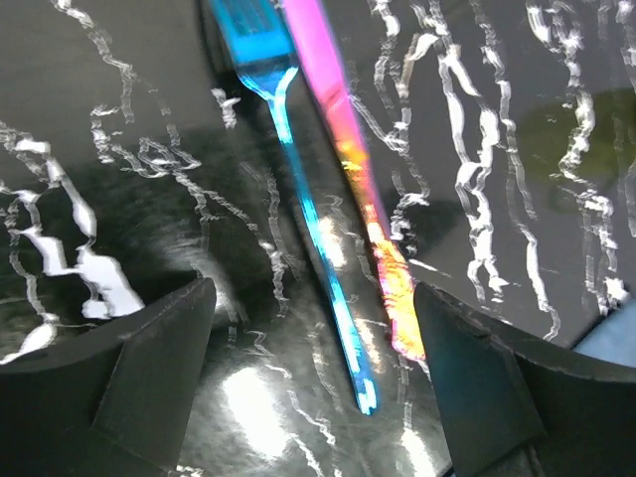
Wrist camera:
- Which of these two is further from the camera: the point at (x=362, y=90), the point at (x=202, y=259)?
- The point at (x=362, y=90).
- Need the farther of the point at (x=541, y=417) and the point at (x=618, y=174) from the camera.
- The point at (x=618, y=174).
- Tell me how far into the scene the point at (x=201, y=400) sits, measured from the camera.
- 0.157 m.
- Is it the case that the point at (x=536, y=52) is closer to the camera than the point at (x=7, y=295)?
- Nope.
